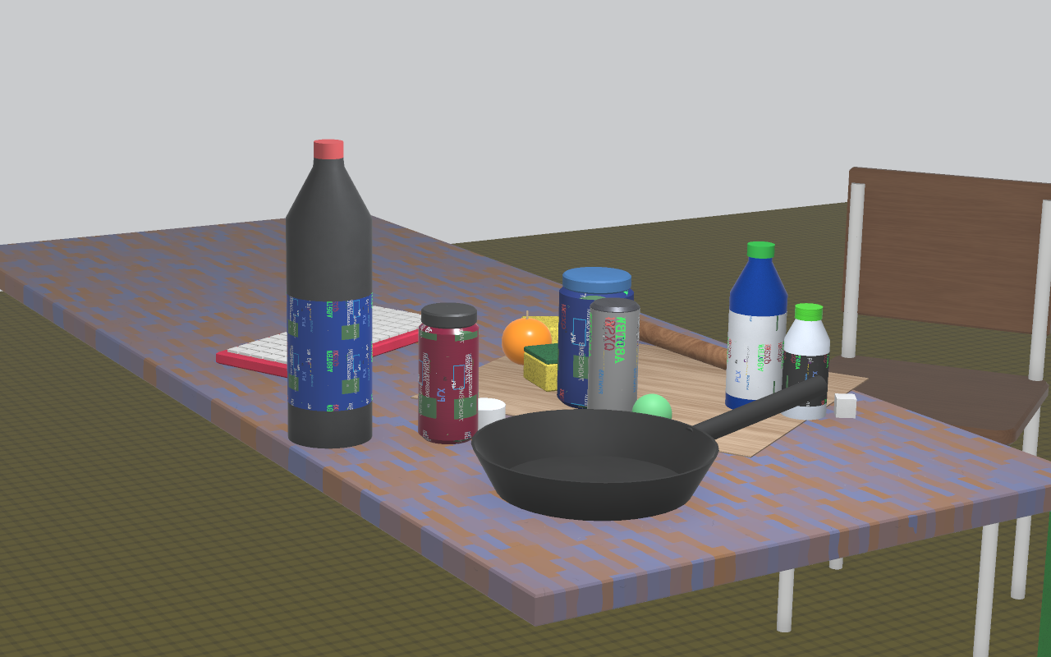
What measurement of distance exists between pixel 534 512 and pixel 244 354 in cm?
60.7

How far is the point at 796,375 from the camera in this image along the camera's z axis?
2193 mm

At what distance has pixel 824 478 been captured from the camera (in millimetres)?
2009

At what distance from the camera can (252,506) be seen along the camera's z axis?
4569 millimetres

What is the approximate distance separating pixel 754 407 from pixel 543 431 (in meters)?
0.215

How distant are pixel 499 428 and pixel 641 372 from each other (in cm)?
39.9

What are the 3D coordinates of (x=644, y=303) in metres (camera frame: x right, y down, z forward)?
(0.387, -0.082, 6.582)

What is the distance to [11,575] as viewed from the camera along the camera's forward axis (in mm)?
4128

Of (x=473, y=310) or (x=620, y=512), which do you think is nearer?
(x=620, y=512)

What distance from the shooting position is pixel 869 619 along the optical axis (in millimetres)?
3981

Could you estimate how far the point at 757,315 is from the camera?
2.198 meters

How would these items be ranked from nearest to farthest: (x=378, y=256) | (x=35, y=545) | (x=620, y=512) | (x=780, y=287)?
(x=620, y=512), (x=780, y=287), (x=378, y=256), (x=35, y=545)

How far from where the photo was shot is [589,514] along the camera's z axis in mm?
1868

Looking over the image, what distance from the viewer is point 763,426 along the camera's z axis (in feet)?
7.133

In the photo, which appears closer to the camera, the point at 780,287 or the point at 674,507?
the point at 674,507

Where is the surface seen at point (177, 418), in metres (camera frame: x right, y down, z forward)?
(-0.900, 0.233, 5.227)

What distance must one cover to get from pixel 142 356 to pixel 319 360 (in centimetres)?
44.0
